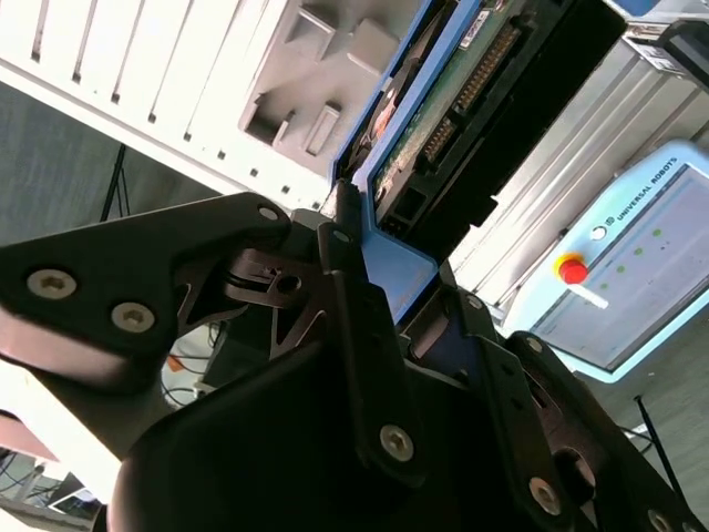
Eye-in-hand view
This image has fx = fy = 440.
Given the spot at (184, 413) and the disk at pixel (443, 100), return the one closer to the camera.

The spot at (184, 413) sits closer.

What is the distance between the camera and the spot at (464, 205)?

Close to 5.2 in.

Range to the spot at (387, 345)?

Its depth is about 3.4 in.

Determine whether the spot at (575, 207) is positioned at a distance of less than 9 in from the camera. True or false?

False.

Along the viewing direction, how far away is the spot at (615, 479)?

3.6 in or so.

